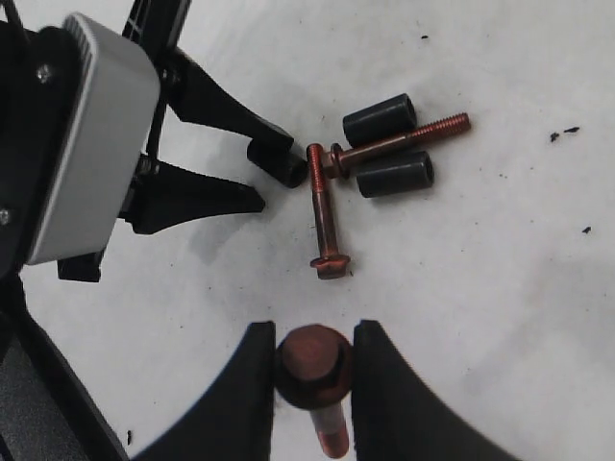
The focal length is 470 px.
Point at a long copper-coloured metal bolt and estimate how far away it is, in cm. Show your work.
Pixel: (338, 160)
Opposite edges: (323, 165), (468, 129)
Span in the image = √((468 − 323)² + (165 − 129)²) = 149 px
True span ≈ 7.1 cm
Distance from the camera = focal length × true span / span in the image = 470 × 7.1 / 149 = 22.4 cm
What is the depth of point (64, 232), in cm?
14.9
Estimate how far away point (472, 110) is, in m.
0.214
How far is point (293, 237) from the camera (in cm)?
25.3
